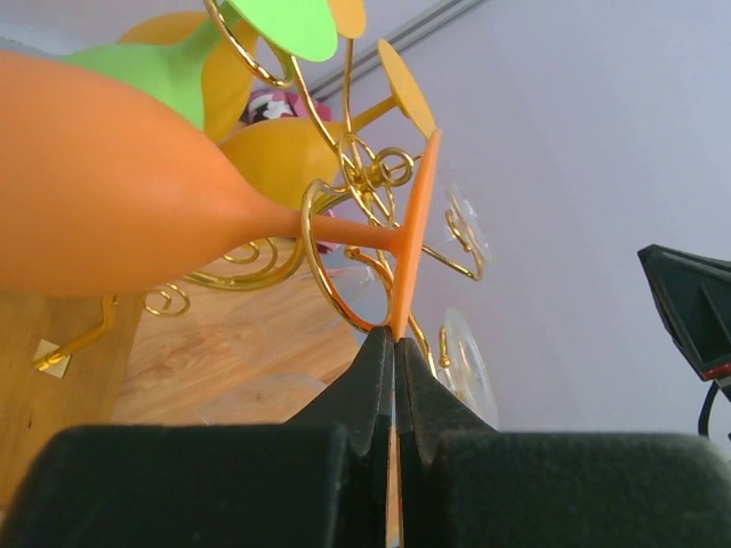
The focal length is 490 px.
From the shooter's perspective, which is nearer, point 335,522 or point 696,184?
point 335,522

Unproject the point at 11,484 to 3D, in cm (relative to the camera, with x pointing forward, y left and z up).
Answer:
(33.7, 23.4, -14.0)

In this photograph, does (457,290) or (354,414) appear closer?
(354,414)

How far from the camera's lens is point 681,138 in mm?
702

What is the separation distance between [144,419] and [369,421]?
0.45 metres

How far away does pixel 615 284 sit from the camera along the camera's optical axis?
761mm

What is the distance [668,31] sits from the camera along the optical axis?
69.3 centimetres

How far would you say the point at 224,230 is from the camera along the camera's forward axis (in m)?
0.16

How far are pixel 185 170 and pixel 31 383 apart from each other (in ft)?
1.04

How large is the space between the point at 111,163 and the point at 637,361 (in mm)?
819

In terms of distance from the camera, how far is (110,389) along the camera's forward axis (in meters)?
0.42

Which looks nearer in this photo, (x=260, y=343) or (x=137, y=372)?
(x=137, y=372)

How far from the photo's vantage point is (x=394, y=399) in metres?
0.09

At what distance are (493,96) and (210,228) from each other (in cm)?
75.2

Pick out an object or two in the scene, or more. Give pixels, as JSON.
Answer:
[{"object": "orange wine glass", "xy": [74, 194]}]

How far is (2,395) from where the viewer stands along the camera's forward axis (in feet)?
1.16

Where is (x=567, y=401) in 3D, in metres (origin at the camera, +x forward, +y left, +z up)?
(0.810, -0.341, -0.215)

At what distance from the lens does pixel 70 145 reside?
13.4 centimetres
